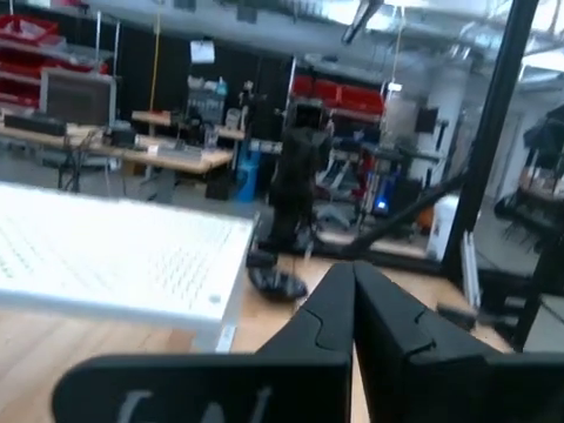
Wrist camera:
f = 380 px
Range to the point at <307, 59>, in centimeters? Measured from the camera, the point at <307, 59> is 452.0 cm away.
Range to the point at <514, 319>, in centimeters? Measured from the camera, the point at <514, 319> is 79.3 cm away.
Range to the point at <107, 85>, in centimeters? Measured from the camera, the point at <107, 85> is 273.7 cm away.
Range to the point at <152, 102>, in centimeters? Measured from the camera, the point at <152, 102> is 455.3 cm away.
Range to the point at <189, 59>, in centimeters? Measured from the camera, the point at <189, 59> is 451.5 cm away.
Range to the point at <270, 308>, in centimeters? Measured from the camera, the point at <270, 308> is 55.1 cm away.
